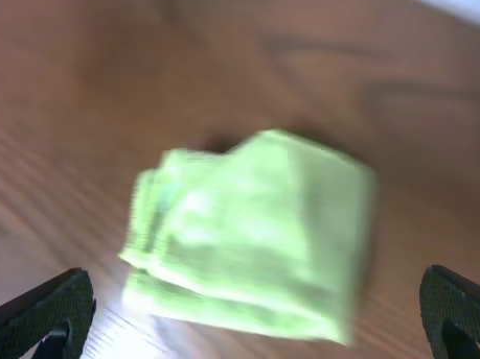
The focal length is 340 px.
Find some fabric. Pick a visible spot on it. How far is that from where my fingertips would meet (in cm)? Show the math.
Where the fingertips would meet: at (250, 294), depth ≈ 9.5 cm
Fabric: at (244, 253), depth ≈ 21.1 cm
Ahead = object depth - fingertip depth = 21.1 - 9.5 = 11.6 cm
Right of the fingertips ≈ -0.4 cm
Down from the fingertips ≈ 1.7 cm
Distance = √(ahead² + right² + down²) = √(11.6² + (-0.4)² + 1.7²) = 11.7 cm
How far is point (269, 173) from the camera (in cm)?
21.6
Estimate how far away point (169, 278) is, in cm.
21.5
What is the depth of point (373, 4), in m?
0.298
